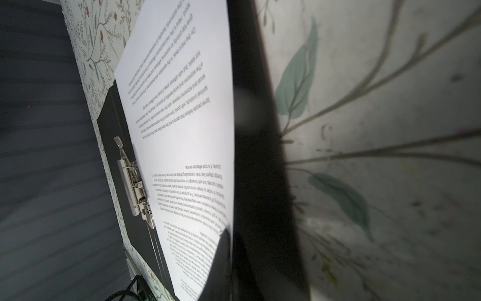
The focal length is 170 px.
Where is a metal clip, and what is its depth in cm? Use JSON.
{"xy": [129, 169], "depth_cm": 21.5}
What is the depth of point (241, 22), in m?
0.076
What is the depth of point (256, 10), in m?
0.071
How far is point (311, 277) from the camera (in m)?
0.080
